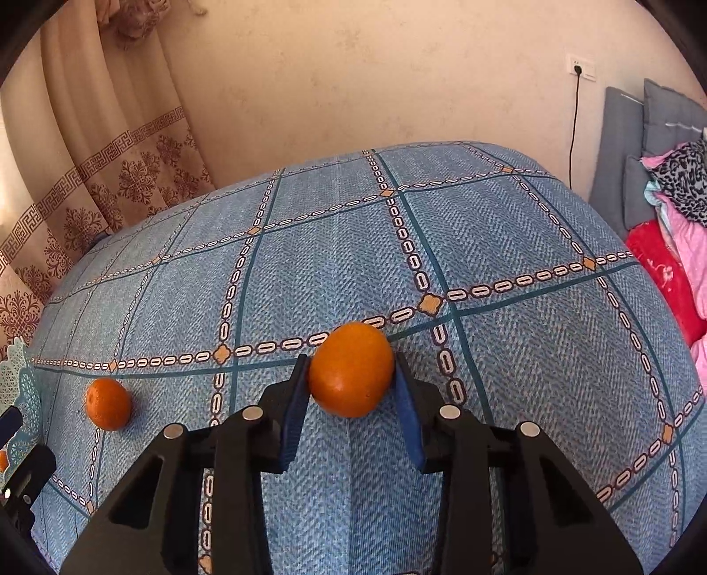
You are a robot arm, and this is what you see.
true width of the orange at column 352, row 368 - 3.3 cm
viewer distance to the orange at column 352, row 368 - 10.1 cm
